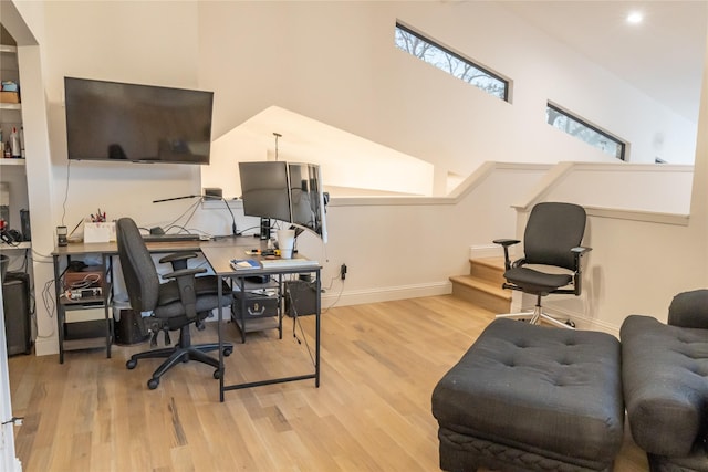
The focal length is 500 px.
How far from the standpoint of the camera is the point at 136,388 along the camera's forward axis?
295 centimetres

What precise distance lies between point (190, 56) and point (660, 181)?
4.98 meters

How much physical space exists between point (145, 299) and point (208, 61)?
8.58 ft

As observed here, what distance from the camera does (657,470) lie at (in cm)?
192

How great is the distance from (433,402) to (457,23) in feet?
16.2

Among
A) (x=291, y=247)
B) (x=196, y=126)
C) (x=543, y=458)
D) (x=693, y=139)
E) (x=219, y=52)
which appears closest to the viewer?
(x=543, y=458)

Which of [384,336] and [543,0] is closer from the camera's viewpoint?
[384,336]

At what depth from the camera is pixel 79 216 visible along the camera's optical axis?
12.2ft

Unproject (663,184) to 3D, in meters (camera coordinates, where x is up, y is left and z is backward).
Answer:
(0.57, -3.42, -5.53)

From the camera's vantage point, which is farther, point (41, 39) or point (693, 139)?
point (693, 139)

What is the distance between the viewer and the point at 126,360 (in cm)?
337

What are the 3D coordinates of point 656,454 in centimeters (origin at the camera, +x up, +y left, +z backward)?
(-83, -115, -190)

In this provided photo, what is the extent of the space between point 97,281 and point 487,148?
455 centimetres

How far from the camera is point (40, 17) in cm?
331

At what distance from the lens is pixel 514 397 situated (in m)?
1.96

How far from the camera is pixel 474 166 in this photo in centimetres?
604

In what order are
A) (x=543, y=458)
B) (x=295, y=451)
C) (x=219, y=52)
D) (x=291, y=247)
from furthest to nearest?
(x=219, y=52)
(x=291, y=247)
(x=295, y=451)
(x=543, y=458)

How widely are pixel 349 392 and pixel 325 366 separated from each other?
413mm

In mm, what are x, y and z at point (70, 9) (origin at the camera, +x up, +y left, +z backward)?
(1591, 1990, -3510)

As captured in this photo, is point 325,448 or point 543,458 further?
point 325,448

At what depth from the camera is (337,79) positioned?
5094 mm

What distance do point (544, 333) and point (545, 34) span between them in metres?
5.10

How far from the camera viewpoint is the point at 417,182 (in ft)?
20.9
